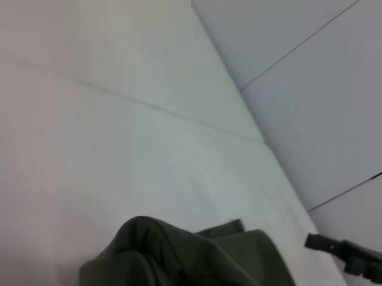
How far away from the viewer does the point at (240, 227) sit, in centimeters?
About 55.6 cm from the camera.

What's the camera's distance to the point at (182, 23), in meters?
Approximately 0.972 m.

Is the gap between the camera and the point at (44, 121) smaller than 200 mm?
nope

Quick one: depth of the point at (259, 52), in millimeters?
The depth is 1051 mm.

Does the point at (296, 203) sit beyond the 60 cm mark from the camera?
yep

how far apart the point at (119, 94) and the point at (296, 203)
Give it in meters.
About 0.545 m apart.

